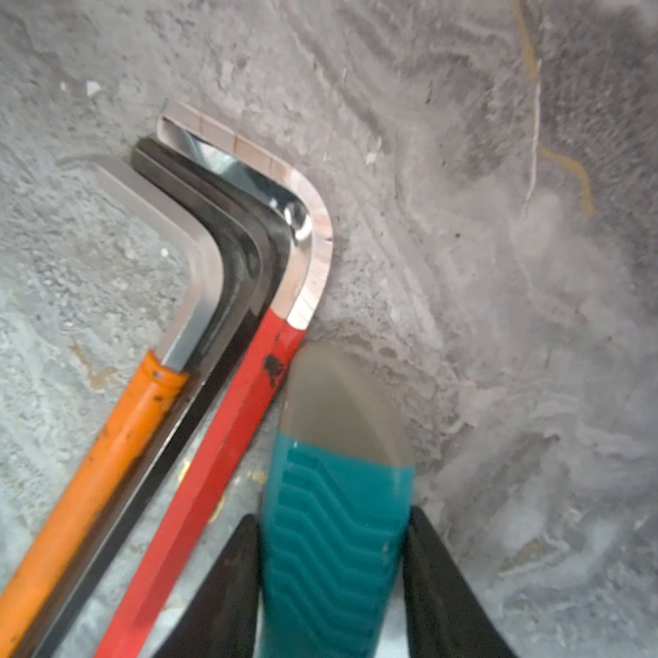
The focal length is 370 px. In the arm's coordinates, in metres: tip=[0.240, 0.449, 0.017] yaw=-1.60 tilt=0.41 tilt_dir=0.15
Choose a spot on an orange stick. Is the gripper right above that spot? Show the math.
Orange stick: at (97, 466)
Where the gripper would land: (320, 533)
Gap right in the image ≈ -0.055 m
Gap up in the image ≈ 0.017 m
Image right, in the arm's axes = (cos(yaw), sin(yaw)) = (cos(-1.60), sin(-1.60)) = (-0.029, -1.000)
Image up, in the arm's axes = (-sin(yaw), cos(yaw)) = (1.000, -0.029)
Move = gap right · image right + gap up · image up = -0.055 · (-0.029, -1.000) + 0.017 · (1.000, -0.029) = (0.019, 0.055) m
New position = tip + move = (0.240, 0.449) + (0.019, 0.055) = (0.259, 0.504) m
Length of the move = √(0.019² + 0.055²) = 0.058 m
Lined up (within 0.02 m)? 0.058 ≥ 0.02, so no
